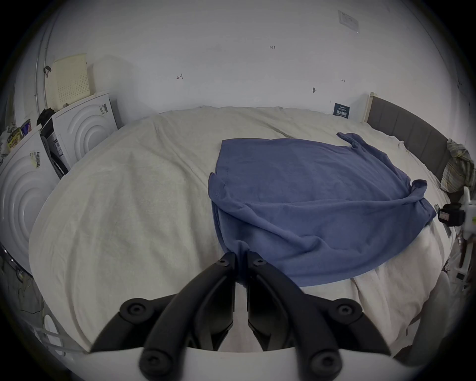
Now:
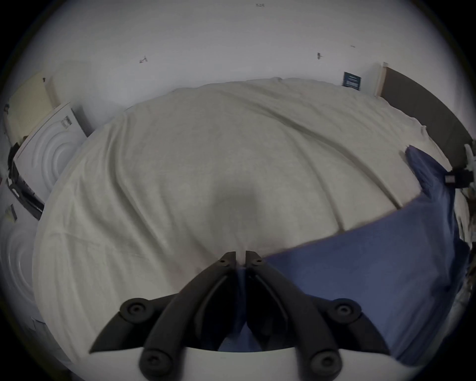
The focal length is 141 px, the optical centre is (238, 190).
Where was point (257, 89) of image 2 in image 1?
[262, 113]
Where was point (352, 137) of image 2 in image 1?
[315, 139]
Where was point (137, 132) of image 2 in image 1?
[183, 126]
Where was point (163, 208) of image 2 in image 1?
[213, 151]
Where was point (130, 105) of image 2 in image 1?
[161, 111]
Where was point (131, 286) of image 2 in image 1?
[192, 173]
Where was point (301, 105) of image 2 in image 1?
[288, 124]
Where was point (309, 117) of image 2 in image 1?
[290, 129]
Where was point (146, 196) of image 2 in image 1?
[202, 148]
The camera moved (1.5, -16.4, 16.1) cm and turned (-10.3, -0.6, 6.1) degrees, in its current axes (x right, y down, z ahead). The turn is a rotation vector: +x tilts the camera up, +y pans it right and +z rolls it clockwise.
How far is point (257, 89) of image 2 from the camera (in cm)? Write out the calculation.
Match in image 1: (262, 113)
Lens distortion: too large to triangulate
Estimated depth ≈ 38.6 cm
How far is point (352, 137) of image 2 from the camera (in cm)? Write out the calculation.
Match in image 1: (315, 139)
Lens distortion: too large to triangulate
Estimated depth ≈ 20.1 cm
